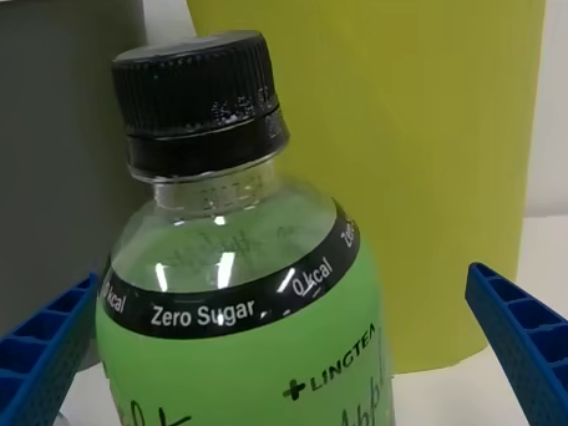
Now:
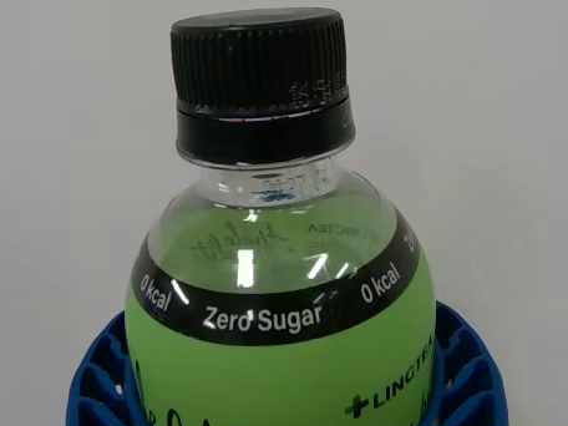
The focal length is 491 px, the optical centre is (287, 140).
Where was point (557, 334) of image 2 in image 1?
out of view
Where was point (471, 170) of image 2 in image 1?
out of view
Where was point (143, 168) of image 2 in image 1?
out of view
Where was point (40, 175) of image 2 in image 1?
out of view
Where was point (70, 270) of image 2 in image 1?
out of view
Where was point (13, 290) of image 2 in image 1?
out of view
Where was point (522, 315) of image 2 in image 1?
out of view
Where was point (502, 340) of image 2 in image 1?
out of view
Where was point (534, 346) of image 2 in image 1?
out of view
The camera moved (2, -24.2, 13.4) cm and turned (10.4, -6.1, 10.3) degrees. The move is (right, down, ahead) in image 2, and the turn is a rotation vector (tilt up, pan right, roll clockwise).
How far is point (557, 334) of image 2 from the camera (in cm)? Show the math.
Same point in image 1: out of view, so can't triangulate
Depth ≈ 21.2 cm
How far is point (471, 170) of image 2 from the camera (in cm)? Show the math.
Same point in image 1: out of view, so can't triangulate
Depth ≈ 21.0 cm
